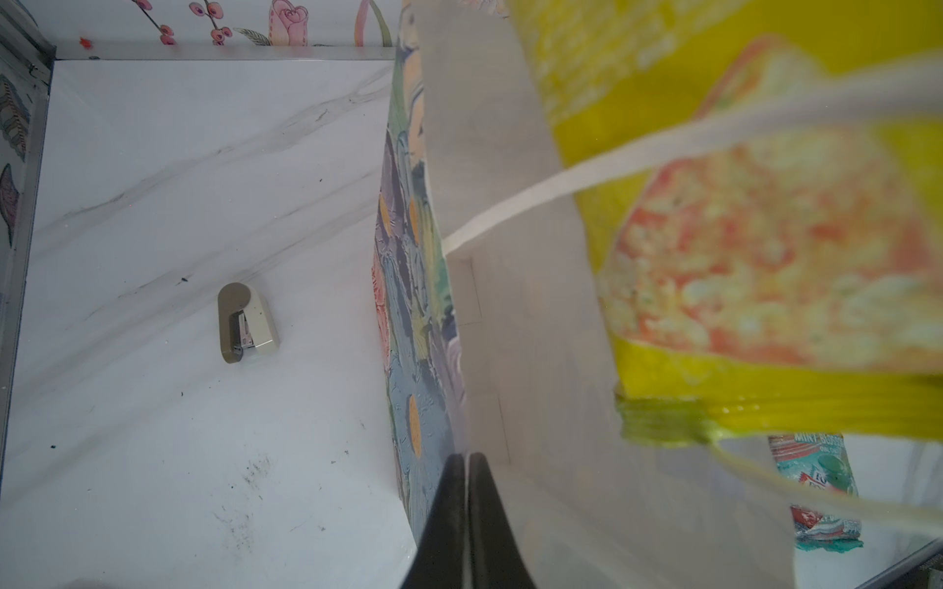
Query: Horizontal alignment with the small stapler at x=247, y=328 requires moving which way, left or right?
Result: left
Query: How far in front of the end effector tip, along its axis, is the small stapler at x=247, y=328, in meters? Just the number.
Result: 0.193
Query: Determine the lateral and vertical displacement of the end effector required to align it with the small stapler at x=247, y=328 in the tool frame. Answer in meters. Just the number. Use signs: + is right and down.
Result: -0.196, 0.079
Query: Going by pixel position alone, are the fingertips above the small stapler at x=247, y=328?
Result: no
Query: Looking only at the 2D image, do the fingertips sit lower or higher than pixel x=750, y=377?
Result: lower
